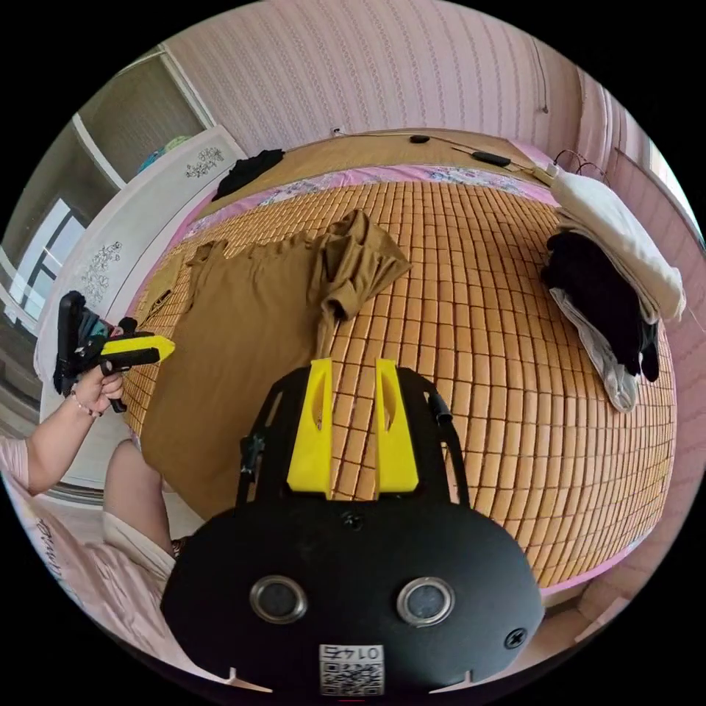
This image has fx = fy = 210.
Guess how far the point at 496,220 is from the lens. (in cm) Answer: Approximately 30.9 cm.
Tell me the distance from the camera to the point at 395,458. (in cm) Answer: It's roughly 6.5 cm from the lens.
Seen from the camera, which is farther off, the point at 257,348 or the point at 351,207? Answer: The point at 351,207 is deeper.
